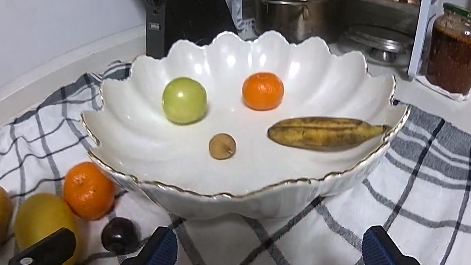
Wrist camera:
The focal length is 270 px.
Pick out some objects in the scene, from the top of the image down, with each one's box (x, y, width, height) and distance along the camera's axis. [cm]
1. white scalloped bowl: [82, 32, 327, 187]; 24.0 cm
2. orange fruit: [242, 72, 42, 39]; 28.5 cm
3. green apple: [162, 77, 45, 48]; 25.8 cm
4. brown banana: [268, 117, 123, 34]; 22.7 cm
5. orange fruit: [63, 161, 52, 60]; 17.6 cm

